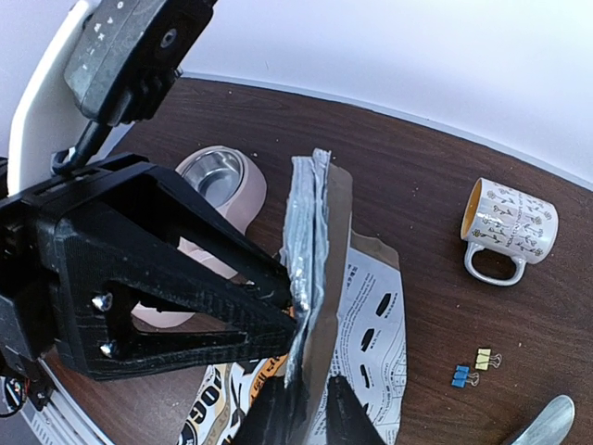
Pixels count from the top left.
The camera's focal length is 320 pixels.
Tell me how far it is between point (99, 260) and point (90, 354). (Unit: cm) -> 3.9 cm
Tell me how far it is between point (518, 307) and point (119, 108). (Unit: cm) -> 46.5 cm
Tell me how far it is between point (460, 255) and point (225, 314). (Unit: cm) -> 39.2 cm
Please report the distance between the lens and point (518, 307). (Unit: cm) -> 34.5 cm
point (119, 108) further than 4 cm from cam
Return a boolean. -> true
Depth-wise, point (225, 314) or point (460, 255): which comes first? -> point (225, 314)
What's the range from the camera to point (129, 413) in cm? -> 34.7 cm
